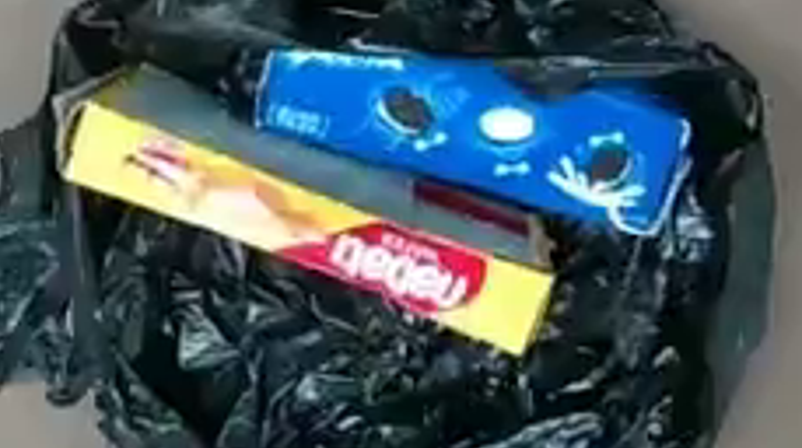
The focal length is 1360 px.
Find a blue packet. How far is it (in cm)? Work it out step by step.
Pixel: (600, 159)
Endpoints: (269, 64), (681, 176)
Apparent size = sqrt((681 - 269)^2 + (176 - 64)^2) = 427 px
Actual size ≈ 17.6 cm
Distance from the camera = focal length * actual size / apparent size = 1360 * 17.6 / 427 = 56.1 cm
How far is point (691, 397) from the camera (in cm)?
60.9
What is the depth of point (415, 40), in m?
0.519
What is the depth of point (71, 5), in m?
0.612
